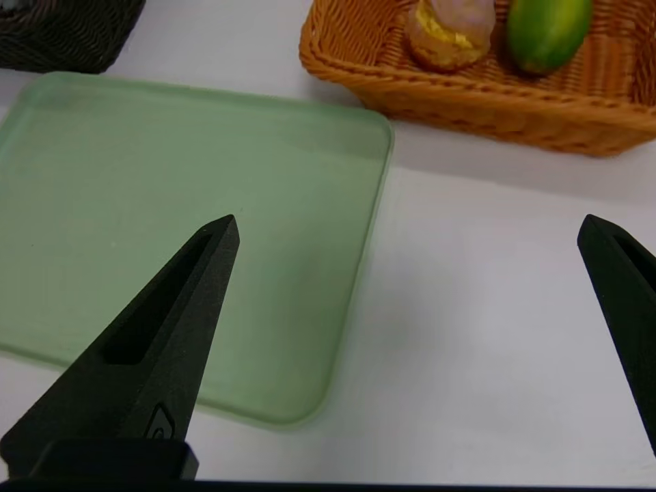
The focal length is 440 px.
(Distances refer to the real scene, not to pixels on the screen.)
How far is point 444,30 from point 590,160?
16.2cm

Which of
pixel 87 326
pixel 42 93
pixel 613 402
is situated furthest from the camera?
pixel 42 93

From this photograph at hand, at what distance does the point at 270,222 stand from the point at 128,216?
0.129 m

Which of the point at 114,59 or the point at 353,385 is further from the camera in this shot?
the point at 114,59

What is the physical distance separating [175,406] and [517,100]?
0.897 feet

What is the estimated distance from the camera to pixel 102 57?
18.51 inches

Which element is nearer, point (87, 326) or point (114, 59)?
point (87, 326)

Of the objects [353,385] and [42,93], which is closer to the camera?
[353,385]

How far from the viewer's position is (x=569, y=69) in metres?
0.376

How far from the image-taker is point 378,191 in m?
0.363

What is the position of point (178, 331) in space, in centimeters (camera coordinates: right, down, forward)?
(-2.7, 1.6, 8.3)

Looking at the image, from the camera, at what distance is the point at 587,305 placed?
302 mm

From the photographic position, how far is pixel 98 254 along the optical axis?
390mm

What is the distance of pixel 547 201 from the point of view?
339mm

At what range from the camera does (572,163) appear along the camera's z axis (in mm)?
348

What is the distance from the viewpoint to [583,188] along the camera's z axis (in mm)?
338

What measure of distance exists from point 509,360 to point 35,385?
0.353m

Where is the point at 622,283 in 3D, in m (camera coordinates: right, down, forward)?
(0.064, 0.008, 0.091)

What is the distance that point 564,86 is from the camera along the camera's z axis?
370mm

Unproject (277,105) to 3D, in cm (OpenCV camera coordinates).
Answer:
(-4.6, -13.1, 42.1)

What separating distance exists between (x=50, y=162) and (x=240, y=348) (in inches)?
10.67

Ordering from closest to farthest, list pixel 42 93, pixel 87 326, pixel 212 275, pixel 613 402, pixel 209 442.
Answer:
pixel 212 275, pixel 613 402, pixel 209 442, pixel 87 326, pixel 42 93

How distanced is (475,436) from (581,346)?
9.8cm
